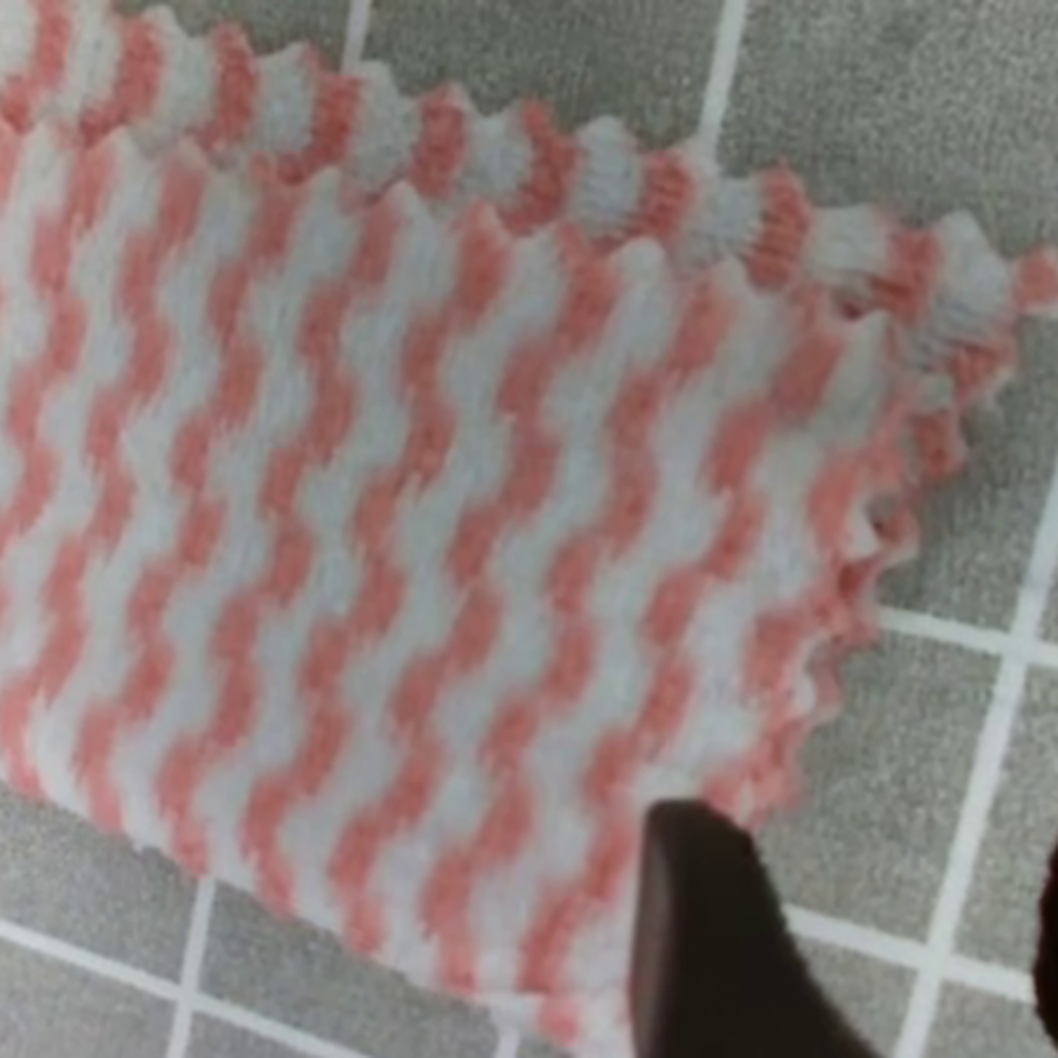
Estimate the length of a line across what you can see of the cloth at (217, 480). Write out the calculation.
True size ≈ 10.6 cm
Edges: (68, 807), (396, 92)
Size in the image = √((396 − 68)² + (807 − 92)²) = 787 px
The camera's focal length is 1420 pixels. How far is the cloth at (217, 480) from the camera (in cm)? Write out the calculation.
Depth = focal length × true size / size in the image = 1420 × 10.6 / 787 = 19.1 cm
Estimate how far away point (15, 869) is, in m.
0.22
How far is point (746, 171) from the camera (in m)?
0.17
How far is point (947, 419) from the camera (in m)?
0.16
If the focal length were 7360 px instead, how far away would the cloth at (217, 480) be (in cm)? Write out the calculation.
Depth = focal length × true size / size in the image = 7360 × 10.6 / 787 = 99.1 cm
